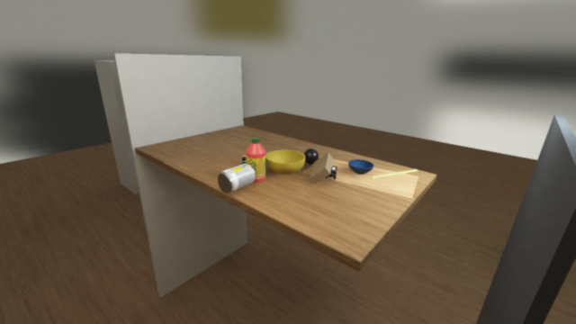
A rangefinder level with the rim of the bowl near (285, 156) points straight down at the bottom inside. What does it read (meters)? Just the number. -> 0.053
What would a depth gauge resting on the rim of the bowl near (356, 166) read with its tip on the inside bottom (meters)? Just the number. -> 0.033
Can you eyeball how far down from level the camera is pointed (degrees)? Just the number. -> 21
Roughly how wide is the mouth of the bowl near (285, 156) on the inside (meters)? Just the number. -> 0.152
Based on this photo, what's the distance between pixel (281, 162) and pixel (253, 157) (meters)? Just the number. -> 0.222
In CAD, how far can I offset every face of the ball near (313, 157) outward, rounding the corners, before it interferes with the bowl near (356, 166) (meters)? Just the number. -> 0.129
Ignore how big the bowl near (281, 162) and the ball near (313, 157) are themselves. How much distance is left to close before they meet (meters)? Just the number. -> 0.025
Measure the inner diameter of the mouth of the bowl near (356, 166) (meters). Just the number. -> 0.089
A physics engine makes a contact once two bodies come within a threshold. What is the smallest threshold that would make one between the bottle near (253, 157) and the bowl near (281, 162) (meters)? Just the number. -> 0.026
